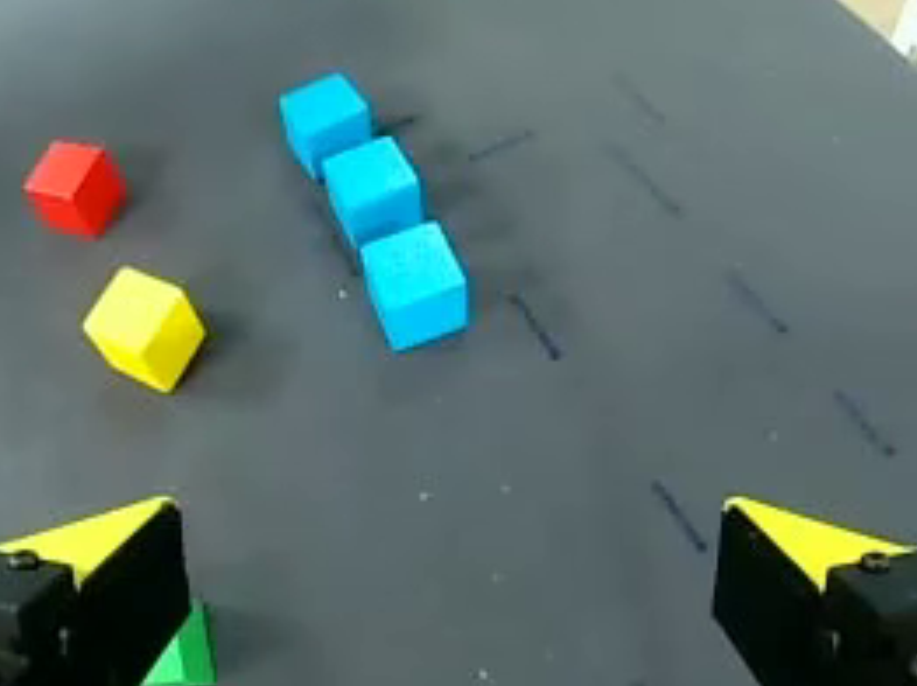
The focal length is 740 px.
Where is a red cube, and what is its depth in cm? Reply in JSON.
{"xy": [78, 190], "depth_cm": 28.5}
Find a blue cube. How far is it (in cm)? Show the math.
Position in the image: (421, 292)
Endpoints: (399, 235), (436, 337)
Apparent size = √((436 − 399)² + (337 − 235)²) = 109 px
Physical size ≈ 3.9 cm
Distance = focal length × physical size ÷ apparent size = 740 × 3.9 ÷ 109 = 26.5 cm
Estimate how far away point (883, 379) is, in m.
0.260
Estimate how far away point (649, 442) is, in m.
0.249
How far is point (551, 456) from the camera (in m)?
0.247
